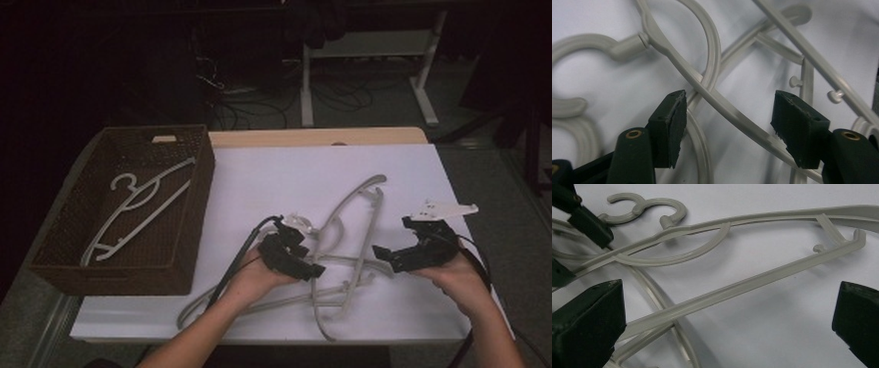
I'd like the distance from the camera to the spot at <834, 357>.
16.6 cm

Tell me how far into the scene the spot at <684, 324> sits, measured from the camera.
18.5 cm

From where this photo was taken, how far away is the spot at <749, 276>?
21.1 cm

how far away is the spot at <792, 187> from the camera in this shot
29.1 cm

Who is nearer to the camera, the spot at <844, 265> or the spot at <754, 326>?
The spot at <754, 326>

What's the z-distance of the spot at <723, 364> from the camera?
16.6 cm

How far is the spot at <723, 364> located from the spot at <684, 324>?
4.6 cm

